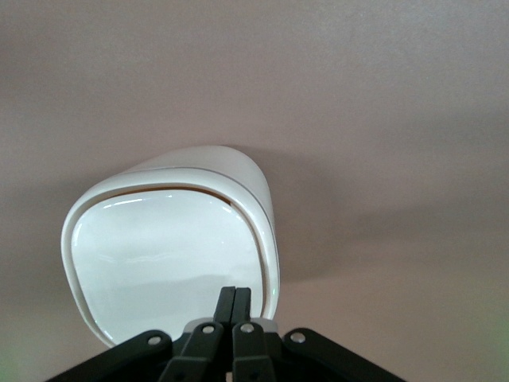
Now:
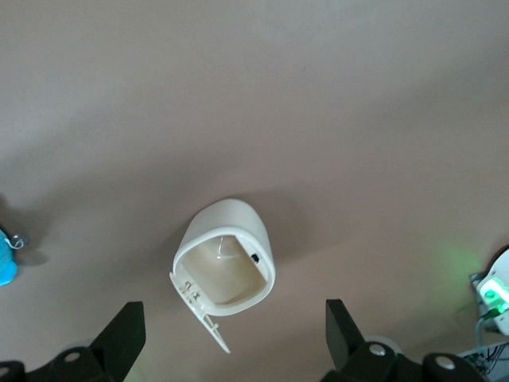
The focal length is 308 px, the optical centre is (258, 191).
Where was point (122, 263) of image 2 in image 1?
[9, 215]
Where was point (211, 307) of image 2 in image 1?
hidden
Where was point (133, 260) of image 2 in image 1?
[30, 216]
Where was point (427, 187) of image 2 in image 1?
out of view
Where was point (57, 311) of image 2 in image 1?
out of view
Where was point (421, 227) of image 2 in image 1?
out of view
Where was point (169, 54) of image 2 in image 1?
out of view
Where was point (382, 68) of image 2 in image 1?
out of view
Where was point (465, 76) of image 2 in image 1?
out of view
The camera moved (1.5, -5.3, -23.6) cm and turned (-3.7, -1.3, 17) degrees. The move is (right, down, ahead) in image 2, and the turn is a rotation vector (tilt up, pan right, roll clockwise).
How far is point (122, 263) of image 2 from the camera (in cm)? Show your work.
In image 1: (9, 215)
Lens distortion: small
With the camera's turn undone = (9, 215) rotated by (3.7, 1.3, -17) degrees = (37, 264)
Shift in x = 37 - 122 = -85 px
Pixels from centre = 37 - 258 = -221 px
Depth = (focal length · move right - pixels from centre · move ahead) / shift = (308 · 1.5 - (-221) · (-23.6)) / (-85) = (462 - 5215.6) / (-85) = -4753.6 / (-85) = 55.9 cm
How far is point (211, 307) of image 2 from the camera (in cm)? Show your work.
In image 1: hidden, so can't triangulate
Depth ≈ 43.9 cm
